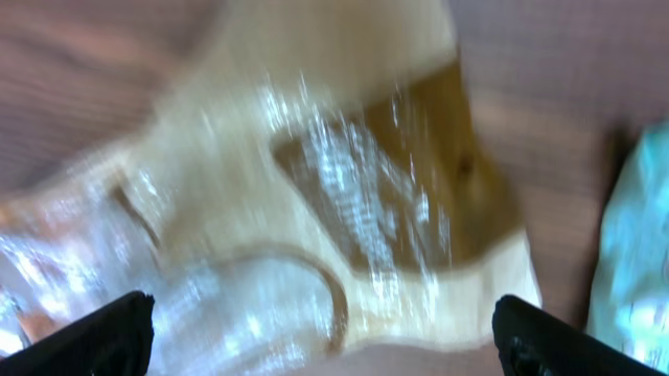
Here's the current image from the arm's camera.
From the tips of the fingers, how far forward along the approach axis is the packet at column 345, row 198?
1.8 inches.
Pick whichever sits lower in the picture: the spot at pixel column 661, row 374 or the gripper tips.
The spot at pixel column 661, row 374.
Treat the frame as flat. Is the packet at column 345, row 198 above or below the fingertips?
Above.
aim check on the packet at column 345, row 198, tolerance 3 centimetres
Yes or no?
Yes.
